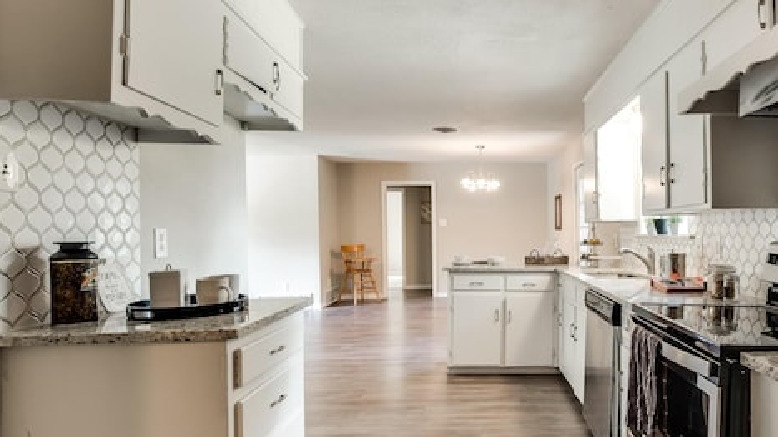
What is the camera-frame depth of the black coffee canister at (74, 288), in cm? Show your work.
Edges: (74, 240), (74, 324)
Physical size parallel to the image plane ≈ 25.4 cm
Apparent size = 324 - 240 = 84 px
Focal length ≈ 480 px
Distance from the camera = focal length * physical size / apparent size = 480 * 25.4 / 84 = 145.1 cm
